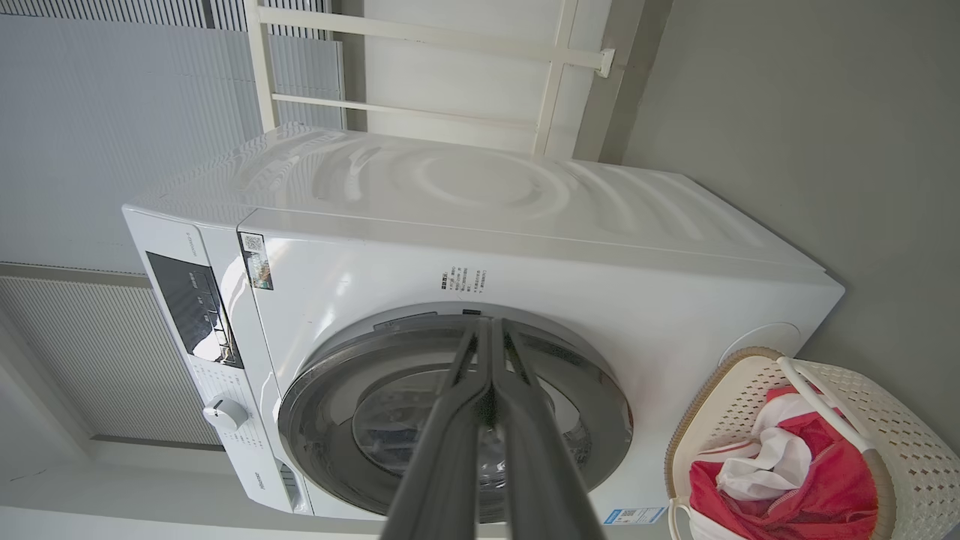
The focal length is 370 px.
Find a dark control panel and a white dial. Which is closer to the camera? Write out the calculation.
Dark control panel: at (192, 308), depth ≈ 45.5 cm
White dial: at (223, 413), depth ≈ 53.3 cm
Comparison: 45.5 < 53.3
Answer: dark control panel
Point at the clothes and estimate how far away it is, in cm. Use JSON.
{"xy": [825, 487], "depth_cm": 37.5}
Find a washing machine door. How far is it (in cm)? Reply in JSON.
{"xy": [601, 419], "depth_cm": 49.0}
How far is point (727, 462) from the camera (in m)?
0.473
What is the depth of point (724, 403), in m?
0.491
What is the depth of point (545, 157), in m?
0.734
